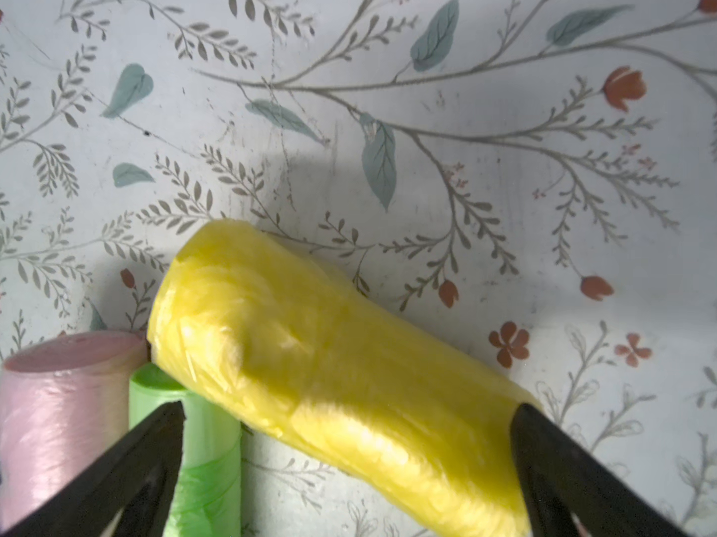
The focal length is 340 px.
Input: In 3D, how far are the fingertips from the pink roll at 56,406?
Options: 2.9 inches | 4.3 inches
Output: 4.3 inches
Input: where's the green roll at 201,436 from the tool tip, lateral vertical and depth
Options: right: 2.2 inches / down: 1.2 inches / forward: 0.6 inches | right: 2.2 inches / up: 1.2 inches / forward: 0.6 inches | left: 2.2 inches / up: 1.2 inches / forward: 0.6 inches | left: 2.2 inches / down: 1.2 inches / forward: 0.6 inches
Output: left: 2.2 inches / down: 1.2 inches / forward: 0.6 inches
